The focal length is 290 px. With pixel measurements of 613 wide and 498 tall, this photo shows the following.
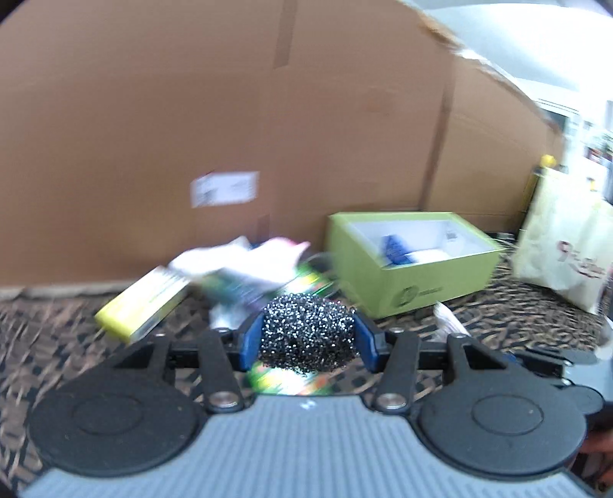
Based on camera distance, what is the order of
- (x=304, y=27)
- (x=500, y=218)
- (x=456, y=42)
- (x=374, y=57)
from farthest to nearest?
1. (x=500, y=218)
2. (x=456, y=42)
3. (x=374, y=57)
4. (x=304, y=27)

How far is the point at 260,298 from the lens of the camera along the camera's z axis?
29.9cm

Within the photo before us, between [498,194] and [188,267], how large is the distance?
0.810 m

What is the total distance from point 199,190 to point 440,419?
1.230ft

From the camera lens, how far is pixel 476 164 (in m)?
0.581

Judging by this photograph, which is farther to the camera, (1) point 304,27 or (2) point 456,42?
(2) point 456,42

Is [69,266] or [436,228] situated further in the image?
[436,228]

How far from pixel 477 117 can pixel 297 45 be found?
1.457ft

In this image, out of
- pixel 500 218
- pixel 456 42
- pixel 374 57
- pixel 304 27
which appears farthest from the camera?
pixel 500 218

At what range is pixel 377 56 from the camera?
36.3 cm

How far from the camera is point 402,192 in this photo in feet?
1.724

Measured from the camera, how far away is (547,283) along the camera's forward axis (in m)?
0.470

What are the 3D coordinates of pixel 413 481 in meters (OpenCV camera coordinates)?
(0.019, 0.041, 0.035)

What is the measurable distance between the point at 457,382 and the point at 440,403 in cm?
1.0

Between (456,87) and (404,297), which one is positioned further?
(456,87)

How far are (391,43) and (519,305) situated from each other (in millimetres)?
532

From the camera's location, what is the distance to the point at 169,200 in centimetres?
34.7

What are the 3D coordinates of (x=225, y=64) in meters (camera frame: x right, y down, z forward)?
(-0.103, -0.231, 0.290)

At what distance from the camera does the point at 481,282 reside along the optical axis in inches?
17.99

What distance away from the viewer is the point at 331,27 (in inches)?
12.30

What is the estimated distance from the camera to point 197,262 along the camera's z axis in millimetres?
271

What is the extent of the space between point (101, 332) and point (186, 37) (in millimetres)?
373

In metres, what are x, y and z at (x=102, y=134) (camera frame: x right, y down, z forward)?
(-0.254, -0.143, 0.264)
